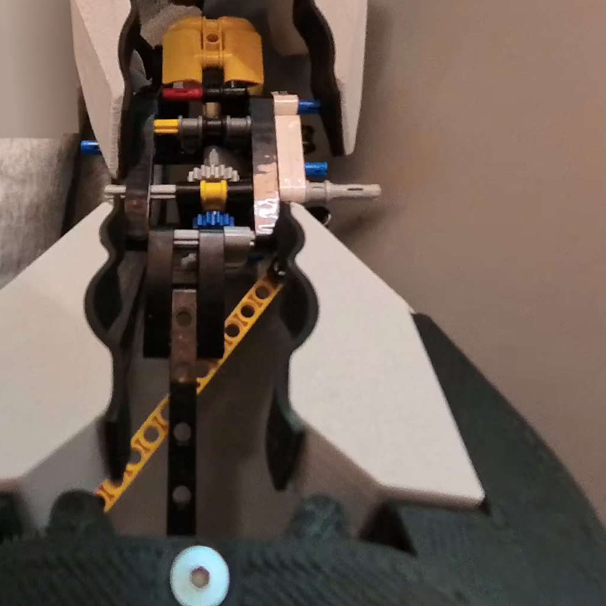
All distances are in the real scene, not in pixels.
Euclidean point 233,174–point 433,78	7.4 cm
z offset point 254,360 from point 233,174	2.8 cm
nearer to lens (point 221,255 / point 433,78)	point 221,255
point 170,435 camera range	13.1 cm
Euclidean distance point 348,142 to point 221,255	6.0 cm
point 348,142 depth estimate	16.1 cm
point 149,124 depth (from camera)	14.9 cm
